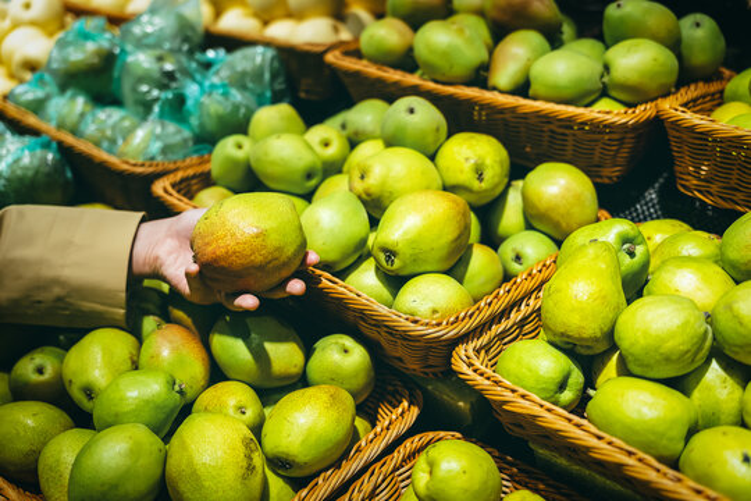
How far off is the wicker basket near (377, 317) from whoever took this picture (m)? Maybe 0.588 m.
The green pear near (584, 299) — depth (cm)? Around 53.8 cm.
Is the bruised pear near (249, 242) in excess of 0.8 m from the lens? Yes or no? no
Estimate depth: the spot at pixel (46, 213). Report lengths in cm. It's roughly 72.8 cm from the lens.
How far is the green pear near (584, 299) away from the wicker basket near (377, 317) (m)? Straight line: 0.179 m.
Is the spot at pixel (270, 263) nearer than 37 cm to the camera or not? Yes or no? no
